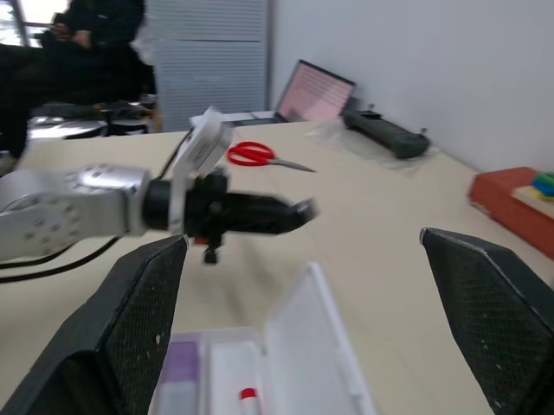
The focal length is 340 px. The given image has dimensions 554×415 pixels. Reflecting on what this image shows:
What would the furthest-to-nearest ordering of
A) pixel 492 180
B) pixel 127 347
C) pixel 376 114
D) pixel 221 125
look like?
pixel 376 114
pixel 492 180
pixel 221 125
pixel 127 347

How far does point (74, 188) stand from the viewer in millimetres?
260

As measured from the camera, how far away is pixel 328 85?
997 millimetres

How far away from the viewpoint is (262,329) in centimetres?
31.9

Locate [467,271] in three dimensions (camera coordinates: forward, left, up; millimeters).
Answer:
(79, -45, -15)

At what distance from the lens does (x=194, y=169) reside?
0.868 ft

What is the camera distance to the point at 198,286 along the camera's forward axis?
0.36m

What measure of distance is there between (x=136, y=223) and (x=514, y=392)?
27.2 cm

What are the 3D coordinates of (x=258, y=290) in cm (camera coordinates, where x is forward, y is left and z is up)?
(35.9, 1.5, -8.8)

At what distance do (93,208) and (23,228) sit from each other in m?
0.05

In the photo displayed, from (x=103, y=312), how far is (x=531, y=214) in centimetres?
54.7

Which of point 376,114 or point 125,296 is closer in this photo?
point 125,296

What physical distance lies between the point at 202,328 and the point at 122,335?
0.885ft

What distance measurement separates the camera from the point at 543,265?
0.44m

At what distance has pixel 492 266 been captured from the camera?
2.79 inches

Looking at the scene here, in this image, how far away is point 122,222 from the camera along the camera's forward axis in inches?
11.01

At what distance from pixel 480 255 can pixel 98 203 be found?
0.26 metres

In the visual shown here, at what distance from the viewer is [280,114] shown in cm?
120.5

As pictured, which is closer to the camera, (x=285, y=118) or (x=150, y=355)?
(x=150, y=355)

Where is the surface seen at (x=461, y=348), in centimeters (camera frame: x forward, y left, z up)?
(8.1, -4.5, -3.4)

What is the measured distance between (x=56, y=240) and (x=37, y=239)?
1.2 centimetres

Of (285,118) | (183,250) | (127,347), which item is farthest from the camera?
(285,118)

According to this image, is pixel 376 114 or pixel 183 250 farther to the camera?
pixel 376 114
